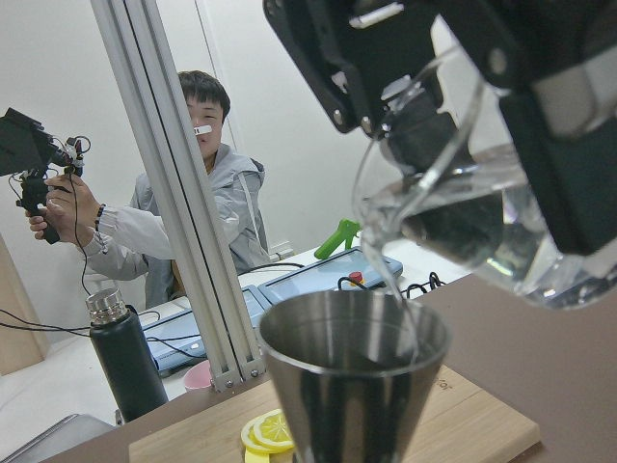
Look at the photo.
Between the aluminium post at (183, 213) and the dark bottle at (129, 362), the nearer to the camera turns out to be the aluminium post.
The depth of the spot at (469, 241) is 124 millimeters.
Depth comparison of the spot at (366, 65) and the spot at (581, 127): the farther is the spot at (366, 65).
